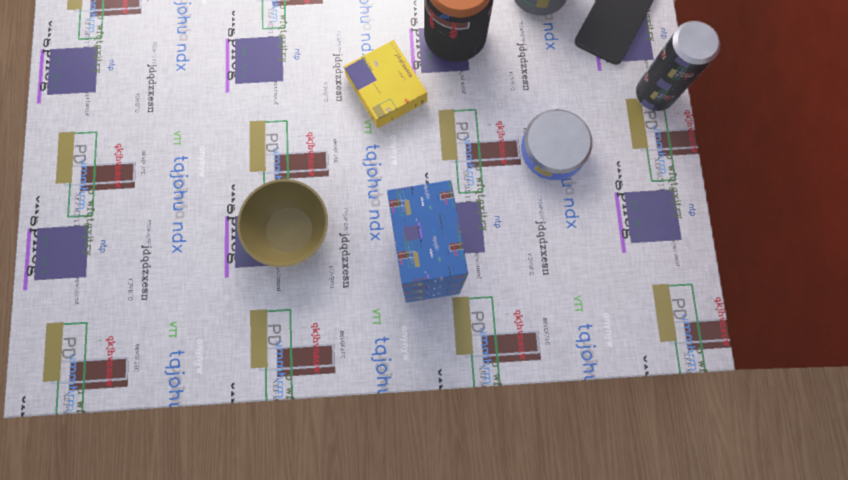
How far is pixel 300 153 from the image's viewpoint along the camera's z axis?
0.81 meters

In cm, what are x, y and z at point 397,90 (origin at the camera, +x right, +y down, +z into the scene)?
(-3.4, -19.0, 79.9)

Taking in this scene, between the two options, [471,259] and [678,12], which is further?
[678,12]

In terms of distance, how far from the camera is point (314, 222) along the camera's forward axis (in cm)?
78.3

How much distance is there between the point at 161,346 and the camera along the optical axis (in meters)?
0.76

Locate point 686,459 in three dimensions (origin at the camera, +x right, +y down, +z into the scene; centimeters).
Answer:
(63.3, 53.0, 152.0)

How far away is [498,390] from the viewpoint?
1555 millimetres

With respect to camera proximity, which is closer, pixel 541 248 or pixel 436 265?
pixel 436 265

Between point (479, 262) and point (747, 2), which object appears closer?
point (479, 262)

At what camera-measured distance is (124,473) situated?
1512 mm

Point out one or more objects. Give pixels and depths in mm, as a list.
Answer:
- bowl (282,223): 787 mm
- box (385,83): 801 mm

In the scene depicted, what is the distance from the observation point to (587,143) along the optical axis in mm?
778

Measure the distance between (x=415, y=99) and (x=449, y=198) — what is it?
0.704ft

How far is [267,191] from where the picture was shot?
0.77 metres

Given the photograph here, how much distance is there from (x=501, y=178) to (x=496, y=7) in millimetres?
243

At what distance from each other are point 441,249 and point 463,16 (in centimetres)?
29.2

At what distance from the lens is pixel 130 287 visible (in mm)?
774

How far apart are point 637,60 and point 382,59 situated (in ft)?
1.11
